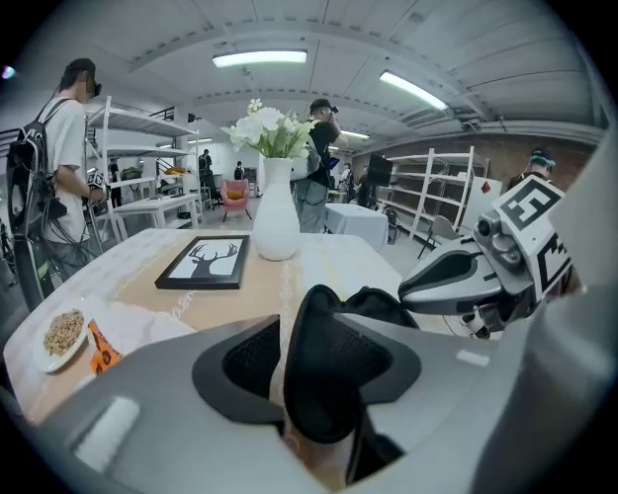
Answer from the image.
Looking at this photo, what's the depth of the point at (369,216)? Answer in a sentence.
Along the camera's viewing axis, the point at (369,216) is 1.42 m out.

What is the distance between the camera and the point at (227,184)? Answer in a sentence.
The point at (227,184) appears at a camera distance of 2.93 m.

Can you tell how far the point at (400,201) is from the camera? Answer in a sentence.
The camera sees the point at (400,201) at a depth of 3.60 m.

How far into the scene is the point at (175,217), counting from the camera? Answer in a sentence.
The camera sees the point at (175,217) at a depth of 2.20 m.

